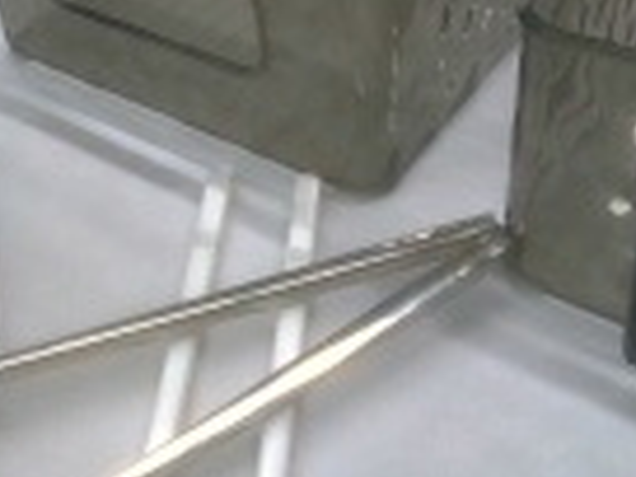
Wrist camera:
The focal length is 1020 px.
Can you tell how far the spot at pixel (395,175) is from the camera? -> 284 millimeters.
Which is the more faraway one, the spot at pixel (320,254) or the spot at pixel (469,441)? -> The spot at pixel (320,254).
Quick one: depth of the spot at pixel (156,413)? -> 236 millimeters.
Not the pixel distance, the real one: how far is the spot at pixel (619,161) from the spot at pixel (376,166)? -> 75 millimeters.
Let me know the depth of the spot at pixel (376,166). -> 276 millimeters.
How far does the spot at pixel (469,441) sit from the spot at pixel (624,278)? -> 51 millimeters.
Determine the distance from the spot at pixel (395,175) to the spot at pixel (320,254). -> 32 millimeters.
